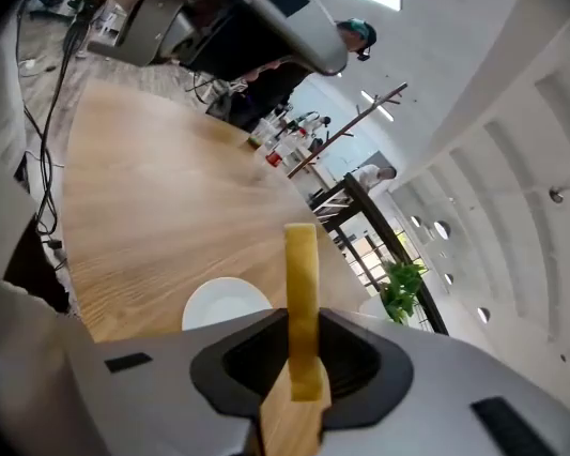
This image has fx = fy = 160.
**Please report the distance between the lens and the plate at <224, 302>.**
8.9 inches

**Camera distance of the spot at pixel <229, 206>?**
14.5 inches

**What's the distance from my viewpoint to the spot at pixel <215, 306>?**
8.4 inches

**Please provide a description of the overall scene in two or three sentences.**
The photo shows a tilted, wide-angle view of an indoor workspace with a light wooden tabletop and a white, curved ceiling. People, a coat stand, a green plant and various pieces of equipment are visible in the background. Parts of a gripper appear in the foreground, and cables run across the floor on the left.

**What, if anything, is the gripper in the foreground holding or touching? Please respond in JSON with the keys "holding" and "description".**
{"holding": true, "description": "a long, narrow yellow object"}

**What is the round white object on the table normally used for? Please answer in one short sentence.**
It appears to be a dish, which is normally used for serving food.

